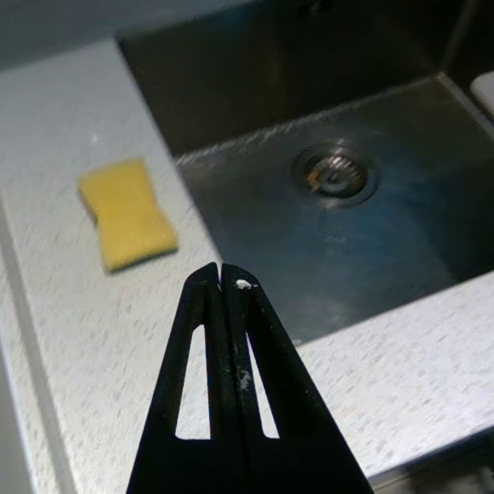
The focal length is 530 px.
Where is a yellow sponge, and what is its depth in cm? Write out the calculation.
Position in the image: (128, 212)
Edge pixels: (95, 224), (156, 202)
Size in the image = √((156 − 95)² + (224 − 202)²) = 65 px
Physical size ≈ 5.4 cm
Distance = focal length × physical size ÷ size in the image = 530 × 5.4 ÷ 65 = 44.0 cm
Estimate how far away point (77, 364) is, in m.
0.409
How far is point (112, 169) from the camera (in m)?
0.470
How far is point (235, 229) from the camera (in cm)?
72.4
